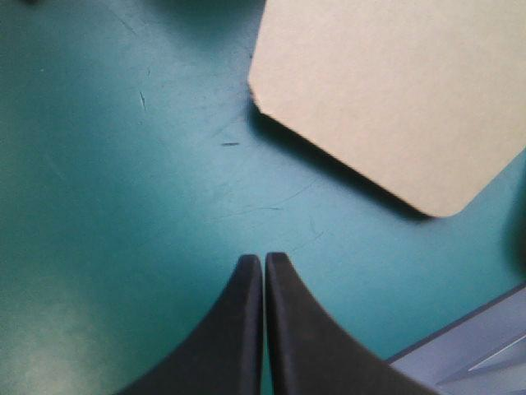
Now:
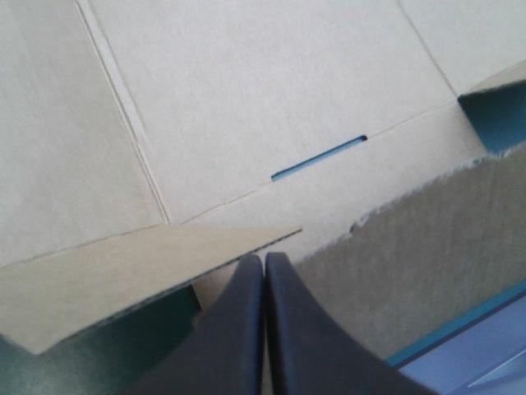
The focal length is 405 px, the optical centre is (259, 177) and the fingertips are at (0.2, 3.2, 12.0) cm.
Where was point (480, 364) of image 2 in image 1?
[480, 350]
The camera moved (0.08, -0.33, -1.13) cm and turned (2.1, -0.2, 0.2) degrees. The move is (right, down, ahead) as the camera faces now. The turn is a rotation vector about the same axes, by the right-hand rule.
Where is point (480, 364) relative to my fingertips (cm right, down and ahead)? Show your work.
Same point in image 1: (480, 350)
Lens distortion: small
Corrected for the turn = (480, 350) rotated by (-2.1, 0.2, -0.2) degrees = (486, 367)
Parallax in x = 486 − 480 = 6 px, too small to triangulate
Estimated depth ≈ 20.4 cm
Right of the camera ≈ 11.0 cm
Down from the camera ≈ 9.3 cm
Offset = (right, down, depth) − fingertips = (11.0, 9.3, 20.4) − (0.2, 3.2, 12.0) = (10.8, 6.1, 8.4) cm
Between the fingers? no
